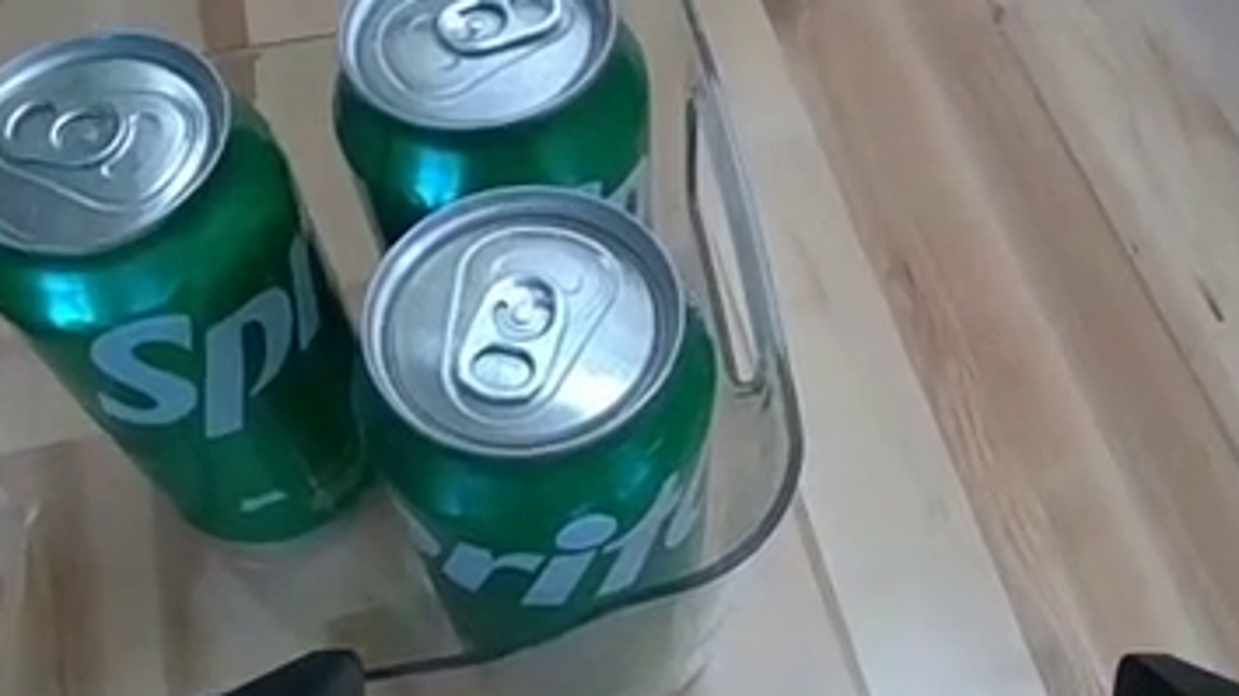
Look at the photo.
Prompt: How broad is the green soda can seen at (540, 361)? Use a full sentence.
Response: The true width of the green soda can seen at (540, 361) is 6.0 centimeters.

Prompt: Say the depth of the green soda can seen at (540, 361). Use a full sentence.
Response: Along the camera's viewing axis, the green soda can seen at (540, 361) is 18.7 centimeters out.

